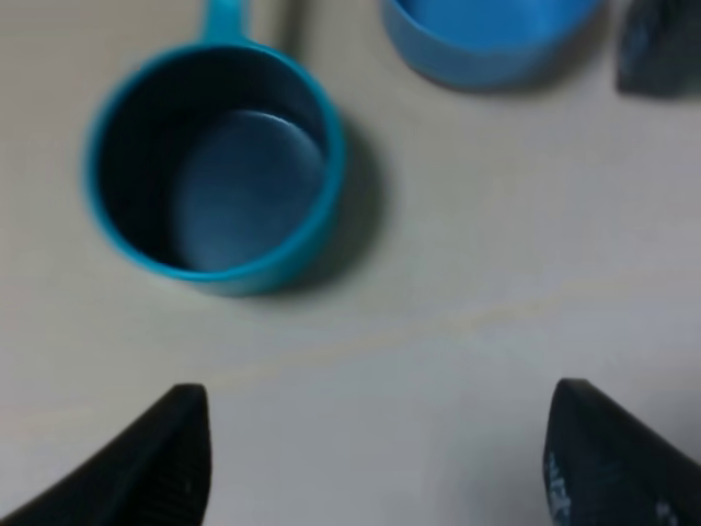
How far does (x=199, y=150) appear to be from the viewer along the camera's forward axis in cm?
35.6

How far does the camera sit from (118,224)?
30.2 cm

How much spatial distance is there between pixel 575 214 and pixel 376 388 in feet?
0.442

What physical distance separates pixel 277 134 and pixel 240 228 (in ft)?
0.179

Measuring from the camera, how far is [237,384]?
1.099 feet

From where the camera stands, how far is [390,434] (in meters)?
0.320

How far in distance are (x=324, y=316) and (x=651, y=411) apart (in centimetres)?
16.0

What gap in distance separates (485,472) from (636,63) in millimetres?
209

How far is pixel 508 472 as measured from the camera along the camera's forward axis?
0.309 m

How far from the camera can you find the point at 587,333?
324 mm

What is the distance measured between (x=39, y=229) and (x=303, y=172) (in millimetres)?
152

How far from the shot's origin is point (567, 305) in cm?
32.8

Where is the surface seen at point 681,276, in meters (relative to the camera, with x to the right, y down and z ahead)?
(0.162, 0.009, 0.327)

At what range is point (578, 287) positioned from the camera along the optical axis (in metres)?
0.330

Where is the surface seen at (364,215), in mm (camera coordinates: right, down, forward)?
(8, -23, 355)

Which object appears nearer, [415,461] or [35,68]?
[415,461]

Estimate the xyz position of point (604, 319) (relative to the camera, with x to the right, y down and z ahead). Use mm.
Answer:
(123, 29, 325)

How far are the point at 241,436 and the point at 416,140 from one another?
7.08 inches

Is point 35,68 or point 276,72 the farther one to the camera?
point 35,68

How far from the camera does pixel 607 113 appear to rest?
357 mm
